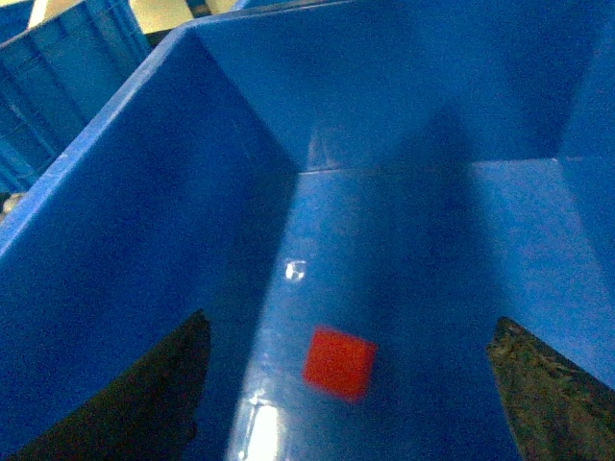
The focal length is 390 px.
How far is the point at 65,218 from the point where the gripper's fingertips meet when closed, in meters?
0.183

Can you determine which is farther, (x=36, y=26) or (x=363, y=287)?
(x=36, y=26)

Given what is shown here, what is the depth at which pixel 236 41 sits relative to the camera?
34.0 cm

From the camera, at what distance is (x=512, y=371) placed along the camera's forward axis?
89 mm

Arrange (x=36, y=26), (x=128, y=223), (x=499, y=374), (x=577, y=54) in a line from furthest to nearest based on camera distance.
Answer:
(x=36, y=26) > (x=577, y=54) > (x=128, y=223) > (x=499, y=374)

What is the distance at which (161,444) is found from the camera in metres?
0.076

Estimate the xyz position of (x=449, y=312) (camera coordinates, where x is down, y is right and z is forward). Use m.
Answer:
(0.058, 0.103, 0.296)

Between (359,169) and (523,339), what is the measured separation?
13.80 inches

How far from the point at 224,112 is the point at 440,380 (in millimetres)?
301

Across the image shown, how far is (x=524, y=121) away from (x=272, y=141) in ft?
0.811

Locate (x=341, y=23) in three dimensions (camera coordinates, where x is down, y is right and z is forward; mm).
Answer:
(-178, 21, 316)

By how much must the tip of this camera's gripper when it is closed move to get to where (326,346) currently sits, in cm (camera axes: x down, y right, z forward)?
(5.2, -0.2, 16.4)

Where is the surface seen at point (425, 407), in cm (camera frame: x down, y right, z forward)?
(11.4, 7.3, 25.7)

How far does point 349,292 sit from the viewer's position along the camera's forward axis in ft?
1.069

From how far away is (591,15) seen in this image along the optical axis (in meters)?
0.284

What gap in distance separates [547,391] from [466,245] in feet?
0.883

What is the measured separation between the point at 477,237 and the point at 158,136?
0.274m

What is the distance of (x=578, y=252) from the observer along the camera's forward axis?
30.7 centimetres

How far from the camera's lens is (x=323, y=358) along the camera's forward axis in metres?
0.263

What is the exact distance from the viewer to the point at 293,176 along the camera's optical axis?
43.7cm

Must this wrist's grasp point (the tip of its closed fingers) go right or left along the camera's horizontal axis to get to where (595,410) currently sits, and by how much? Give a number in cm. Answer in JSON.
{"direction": "right", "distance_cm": 4.0}

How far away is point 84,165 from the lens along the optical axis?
22.1 centimetres

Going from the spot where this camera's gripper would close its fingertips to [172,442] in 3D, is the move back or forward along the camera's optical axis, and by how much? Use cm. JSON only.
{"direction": "back", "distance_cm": 2.0}

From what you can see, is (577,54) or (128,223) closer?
(128,223)

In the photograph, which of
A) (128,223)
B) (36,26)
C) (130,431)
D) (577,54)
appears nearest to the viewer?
(130,431)

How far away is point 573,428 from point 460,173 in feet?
1.133

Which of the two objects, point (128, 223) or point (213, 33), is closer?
point (128, 223)
